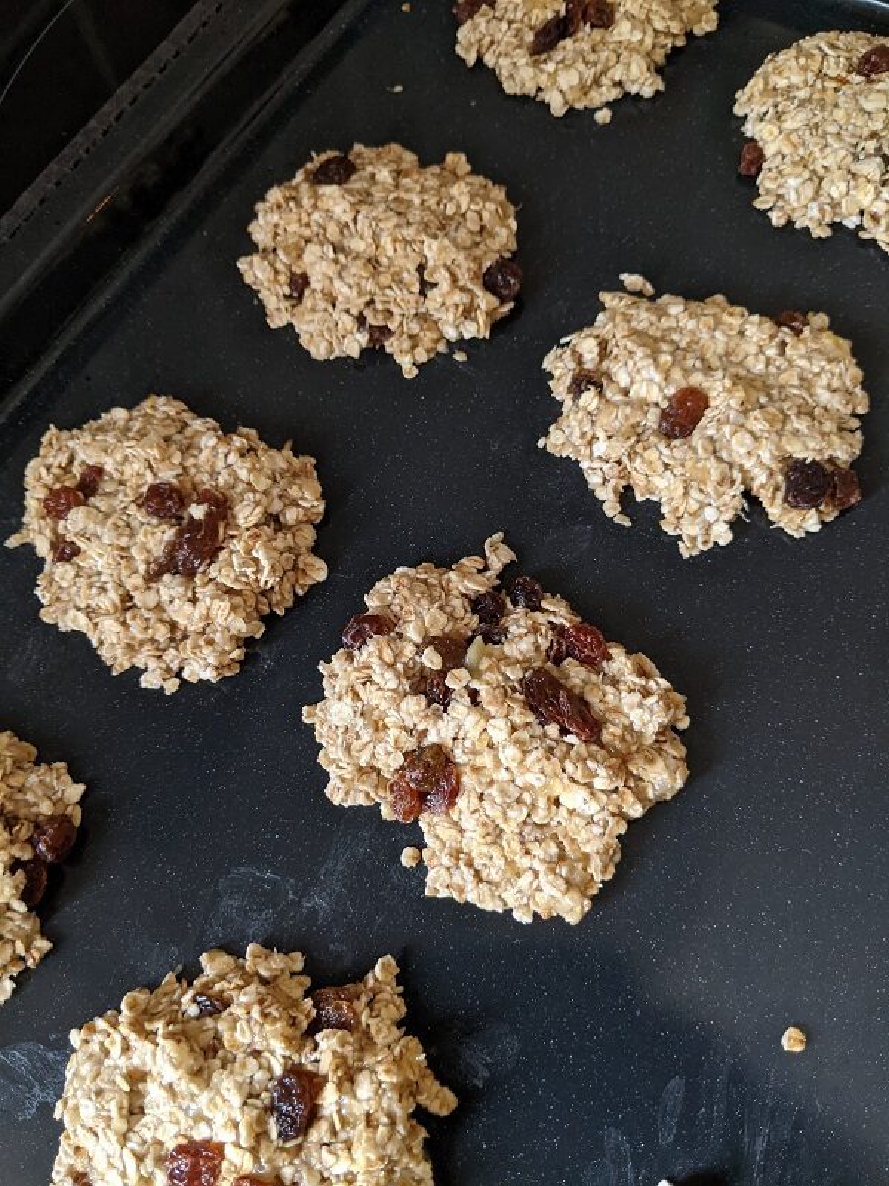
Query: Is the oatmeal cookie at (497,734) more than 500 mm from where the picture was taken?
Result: No
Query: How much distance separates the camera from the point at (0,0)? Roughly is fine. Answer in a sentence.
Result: Its depth is about 362 mm.
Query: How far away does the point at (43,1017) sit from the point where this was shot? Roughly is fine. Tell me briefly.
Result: Around 340 mm.
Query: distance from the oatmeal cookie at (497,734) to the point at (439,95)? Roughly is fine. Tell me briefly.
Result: Somewhere around 149 mm.
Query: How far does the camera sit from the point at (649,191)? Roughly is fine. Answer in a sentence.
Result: The point at (649,191) sits about 375 mm away.
